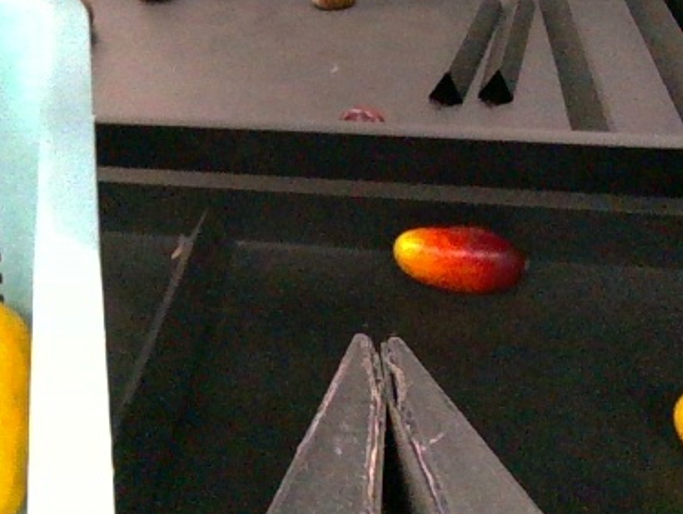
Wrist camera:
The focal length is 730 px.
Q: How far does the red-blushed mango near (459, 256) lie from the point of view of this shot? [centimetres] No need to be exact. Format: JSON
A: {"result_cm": 70}
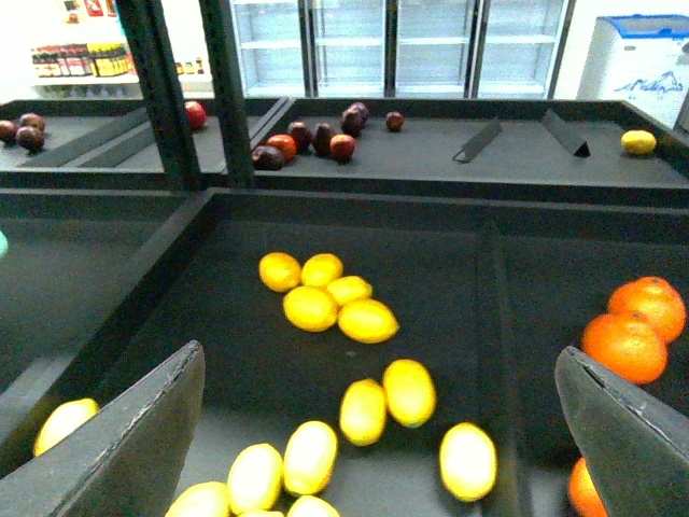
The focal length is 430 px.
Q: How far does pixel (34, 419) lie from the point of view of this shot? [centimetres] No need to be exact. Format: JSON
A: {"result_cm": 50}
